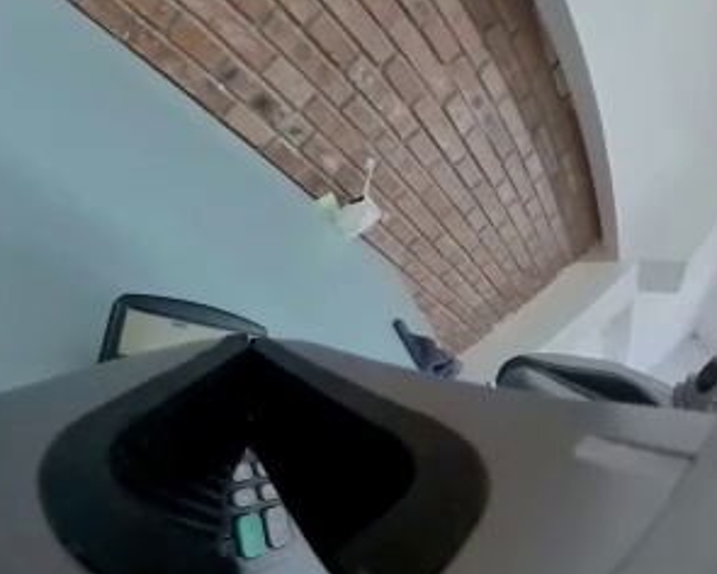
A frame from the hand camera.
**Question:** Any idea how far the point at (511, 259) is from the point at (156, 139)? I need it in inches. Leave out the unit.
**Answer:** 52.7

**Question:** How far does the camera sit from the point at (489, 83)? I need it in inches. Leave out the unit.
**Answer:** 32.1

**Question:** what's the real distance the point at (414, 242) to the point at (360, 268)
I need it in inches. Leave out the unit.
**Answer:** 14.1

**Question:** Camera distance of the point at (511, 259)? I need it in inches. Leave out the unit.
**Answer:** 56.4

